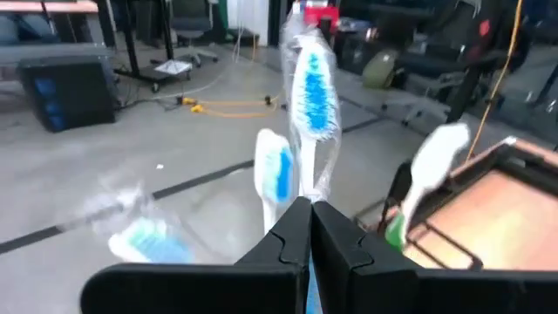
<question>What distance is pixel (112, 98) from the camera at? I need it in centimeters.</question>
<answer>Roughly 219.1 cm</answer>
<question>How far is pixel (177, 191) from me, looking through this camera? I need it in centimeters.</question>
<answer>Roughly 161.4 cm</answer>
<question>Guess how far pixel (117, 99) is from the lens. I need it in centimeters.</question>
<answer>Roughly 241.1 cm</answer>
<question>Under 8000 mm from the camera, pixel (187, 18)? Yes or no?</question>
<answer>Yes</answer>
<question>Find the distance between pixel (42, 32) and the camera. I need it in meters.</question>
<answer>Roughly 2.032 m</answer>
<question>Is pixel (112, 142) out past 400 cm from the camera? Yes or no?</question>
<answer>No</answer>
